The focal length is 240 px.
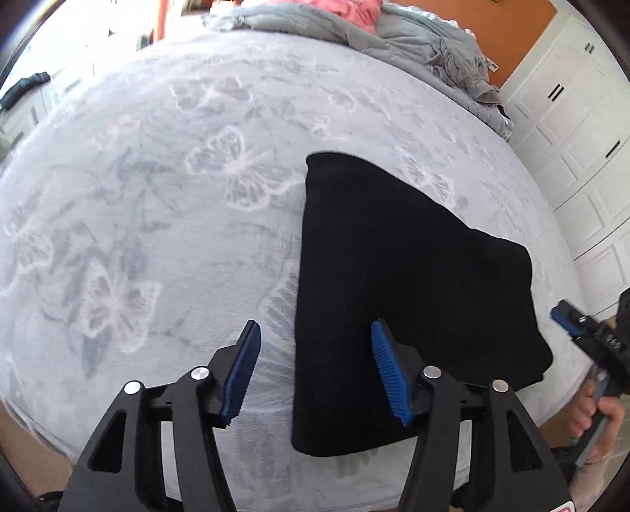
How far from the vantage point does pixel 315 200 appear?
0.192 meters

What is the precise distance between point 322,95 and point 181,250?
13.82 inches

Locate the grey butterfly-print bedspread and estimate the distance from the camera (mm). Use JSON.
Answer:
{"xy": [158, 197], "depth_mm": 167}

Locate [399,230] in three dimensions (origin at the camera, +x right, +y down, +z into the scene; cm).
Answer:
(6.2, -2.5, 17.5)

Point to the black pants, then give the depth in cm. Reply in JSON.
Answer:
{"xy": [394, 295], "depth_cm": 15.3}

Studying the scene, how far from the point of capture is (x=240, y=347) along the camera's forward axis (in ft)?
0.303

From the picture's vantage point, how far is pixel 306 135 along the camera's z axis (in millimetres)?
265

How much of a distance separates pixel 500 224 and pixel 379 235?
352mm

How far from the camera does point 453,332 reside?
6.32 inches

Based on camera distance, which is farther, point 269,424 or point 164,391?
point 269,424

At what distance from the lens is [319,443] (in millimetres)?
108

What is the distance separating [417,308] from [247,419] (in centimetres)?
13.3

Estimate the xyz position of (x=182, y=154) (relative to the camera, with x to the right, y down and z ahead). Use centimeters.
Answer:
(-13.1, -10.7, 19.4)

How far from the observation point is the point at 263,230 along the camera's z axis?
18.7 cm

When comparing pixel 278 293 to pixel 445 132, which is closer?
pixel 278 293

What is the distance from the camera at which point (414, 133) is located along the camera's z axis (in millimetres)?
389

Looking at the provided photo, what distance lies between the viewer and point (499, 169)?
54.8 centimetres

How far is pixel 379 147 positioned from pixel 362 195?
0.569 ft

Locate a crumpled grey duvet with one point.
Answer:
[433, 43]

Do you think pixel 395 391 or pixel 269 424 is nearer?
pixel 395 391
